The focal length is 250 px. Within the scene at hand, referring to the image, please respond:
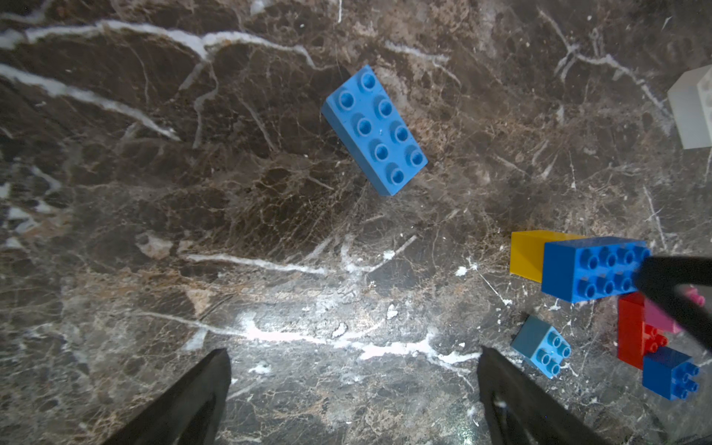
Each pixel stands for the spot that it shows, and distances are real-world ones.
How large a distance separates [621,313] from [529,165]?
0.190m

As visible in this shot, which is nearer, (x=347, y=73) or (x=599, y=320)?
(x=347, y=73)

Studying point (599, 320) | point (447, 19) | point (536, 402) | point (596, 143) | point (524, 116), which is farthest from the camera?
point (599, 320)

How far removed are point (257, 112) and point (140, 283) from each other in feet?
0.355

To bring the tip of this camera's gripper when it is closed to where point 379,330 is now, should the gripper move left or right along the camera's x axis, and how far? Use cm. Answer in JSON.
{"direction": "right", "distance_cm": 1.9}

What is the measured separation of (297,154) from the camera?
15.0 cm

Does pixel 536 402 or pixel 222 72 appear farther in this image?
pixel 222 72

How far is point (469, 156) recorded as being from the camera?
0.185 metres

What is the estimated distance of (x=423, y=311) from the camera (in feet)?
0.614

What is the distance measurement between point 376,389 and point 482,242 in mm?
132

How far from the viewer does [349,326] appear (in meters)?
0.171

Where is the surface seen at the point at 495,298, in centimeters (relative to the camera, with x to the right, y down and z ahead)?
(11.8, 5.8, 20.6)

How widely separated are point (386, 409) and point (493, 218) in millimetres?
160

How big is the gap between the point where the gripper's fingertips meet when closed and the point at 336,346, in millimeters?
81

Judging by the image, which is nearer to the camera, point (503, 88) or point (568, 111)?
point (503, 88)

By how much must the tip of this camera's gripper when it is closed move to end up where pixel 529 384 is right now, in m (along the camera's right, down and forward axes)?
(0.053, -0.005, -0.020)

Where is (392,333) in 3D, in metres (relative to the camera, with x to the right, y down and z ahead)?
(0.029, 0.075, 0.182)

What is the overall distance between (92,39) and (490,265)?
10.81 inches

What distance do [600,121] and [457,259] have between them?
180 mm

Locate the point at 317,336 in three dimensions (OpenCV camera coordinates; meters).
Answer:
(-0.023, 0.071, 0.166)

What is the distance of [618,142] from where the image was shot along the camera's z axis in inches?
9.01

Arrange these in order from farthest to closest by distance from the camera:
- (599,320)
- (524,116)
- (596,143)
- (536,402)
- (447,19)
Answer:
(599,320) > (596,143) > (524,116) > (447,19) > (536,402)

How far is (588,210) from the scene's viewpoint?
0.227 meters

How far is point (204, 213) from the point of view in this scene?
0.139 metres

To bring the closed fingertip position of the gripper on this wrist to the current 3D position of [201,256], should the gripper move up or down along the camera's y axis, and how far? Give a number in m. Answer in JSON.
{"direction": "up", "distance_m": 0.033}

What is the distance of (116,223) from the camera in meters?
0.128

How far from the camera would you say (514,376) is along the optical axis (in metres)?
0.077
